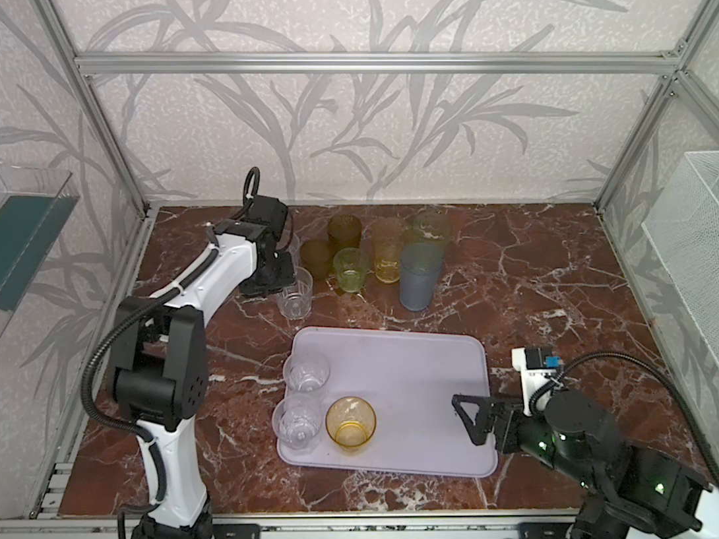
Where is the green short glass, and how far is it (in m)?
(351, 264), 1.072 m
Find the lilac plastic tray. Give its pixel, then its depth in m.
(408, 378), 0.967 m
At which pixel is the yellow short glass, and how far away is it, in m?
(351, 421), 0.869 m
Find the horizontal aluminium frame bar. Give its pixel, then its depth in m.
(638, 64), 0.969 m
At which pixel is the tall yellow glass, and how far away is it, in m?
(385, 236), 1.048 m
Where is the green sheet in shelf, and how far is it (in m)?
(8, 259), 0.649 m
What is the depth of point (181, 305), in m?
0.54
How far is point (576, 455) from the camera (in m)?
0.57
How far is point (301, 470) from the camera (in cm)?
83.1
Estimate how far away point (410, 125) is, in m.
1.12
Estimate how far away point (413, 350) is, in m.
0.99
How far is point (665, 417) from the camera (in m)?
0.89
